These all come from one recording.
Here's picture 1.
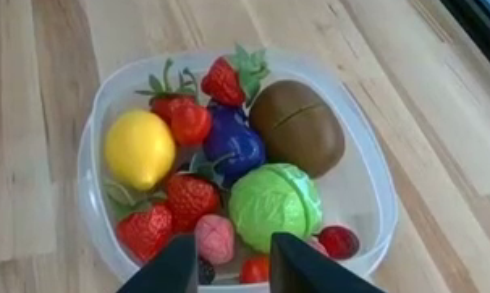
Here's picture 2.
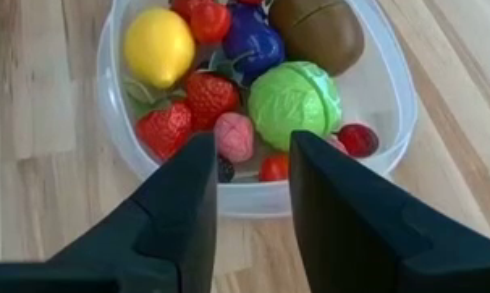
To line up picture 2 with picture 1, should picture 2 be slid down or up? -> down
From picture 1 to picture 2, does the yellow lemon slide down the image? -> no
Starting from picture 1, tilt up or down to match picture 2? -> down
